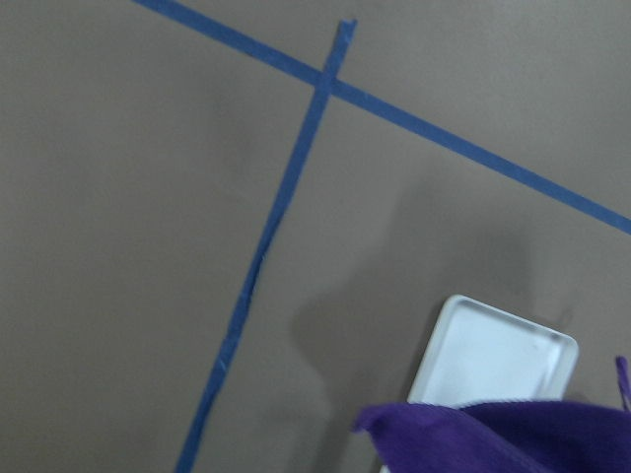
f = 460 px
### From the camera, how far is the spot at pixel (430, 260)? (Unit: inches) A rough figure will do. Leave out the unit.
12

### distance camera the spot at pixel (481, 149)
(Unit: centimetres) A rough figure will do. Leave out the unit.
30

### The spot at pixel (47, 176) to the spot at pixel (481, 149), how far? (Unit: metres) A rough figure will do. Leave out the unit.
0.26

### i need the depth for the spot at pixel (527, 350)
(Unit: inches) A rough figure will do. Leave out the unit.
13

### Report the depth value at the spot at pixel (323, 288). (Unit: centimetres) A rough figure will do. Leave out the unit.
29

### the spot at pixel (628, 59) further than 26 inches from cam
no

